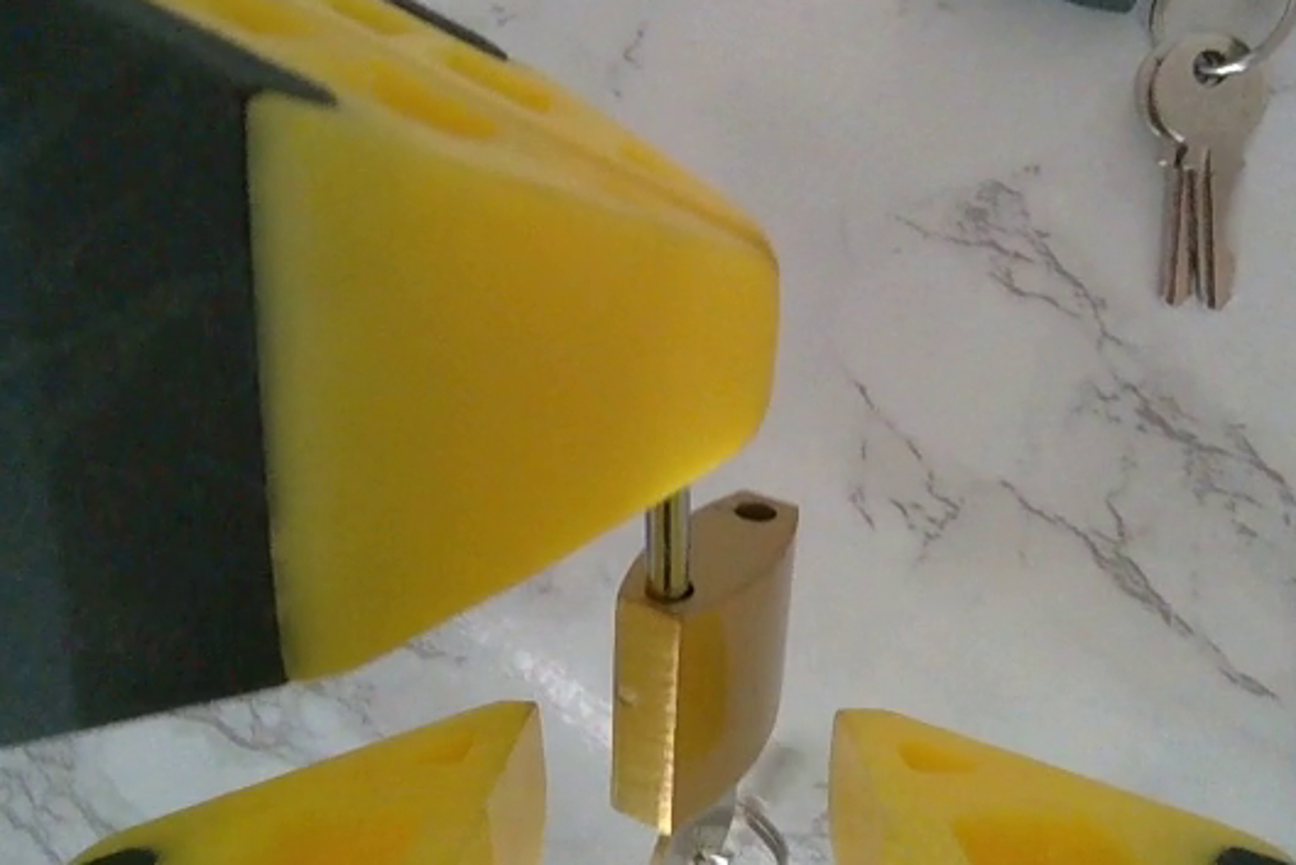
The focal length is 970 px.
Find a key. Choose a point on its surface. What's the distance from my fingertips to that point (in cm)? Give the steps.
Where the fingertips would meet: at (686, 755), depth ≈ 9.3 cm
Key: at (1206, 116), depth ≈ 14.2 cm
Forward = object depth - fingertip depth = 14.2 - 9.3 = 4.9 cm
Right of the fingertips ≈ 7.7 cm
Down from the fingertips ≈ -7.6 cm
Straight-line distance = √(forward² + right² + down²) = √(4.9² + 7.7² + (-7.6)²) = 11.9 cm
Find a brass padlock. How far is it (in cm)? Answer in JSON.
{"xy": [706, 596], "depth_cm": 9.5}
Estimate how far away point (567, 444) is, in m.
0.06
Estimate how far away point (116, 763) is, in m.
0.22
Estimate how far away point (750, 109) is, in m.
0.17
